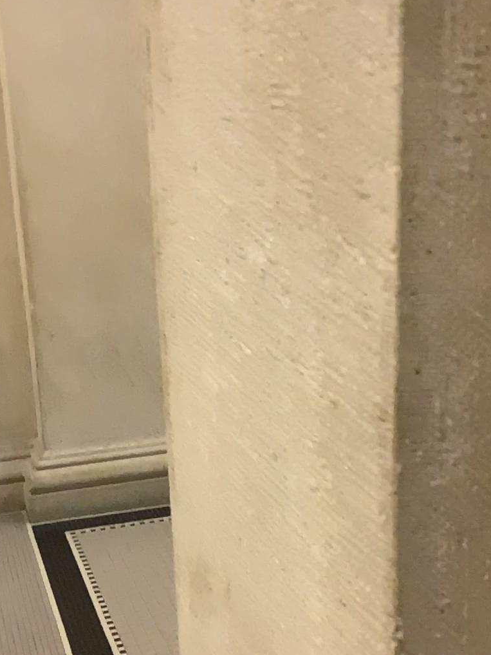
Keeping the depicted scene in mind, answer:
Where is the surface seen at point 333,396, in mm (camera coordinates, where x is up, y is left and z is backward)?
(-41, -51, -603)

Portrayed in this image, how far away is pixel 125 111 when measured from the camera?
4.01 meters

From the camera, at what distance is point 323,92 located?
575 mm

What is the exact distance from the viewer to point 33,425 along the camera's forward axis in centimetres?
426

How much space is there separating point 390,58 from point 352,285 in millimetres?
119

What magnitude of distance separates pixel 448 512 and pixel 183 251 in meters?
0.41

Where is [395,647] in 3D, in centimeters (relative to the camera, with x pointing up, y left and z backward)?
(-17, -8, -55)

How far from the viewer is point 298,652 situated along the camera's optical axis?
71 centimetres

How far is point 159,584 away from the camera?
11.5 ft

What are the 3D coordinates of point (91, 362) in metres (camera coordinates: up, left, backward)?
(-0.14, 0.63, -4.19)

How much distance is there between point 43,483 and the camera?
4304 millimetres

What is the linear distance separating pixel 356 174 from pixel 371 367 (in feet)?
0.33

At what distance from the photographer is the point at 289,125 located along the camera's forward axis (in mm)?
631

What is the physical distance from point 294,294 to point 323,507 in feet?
0.44

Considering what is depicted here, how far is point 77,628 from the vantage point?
10.6 feet

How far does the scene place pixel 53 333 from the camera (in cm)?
417
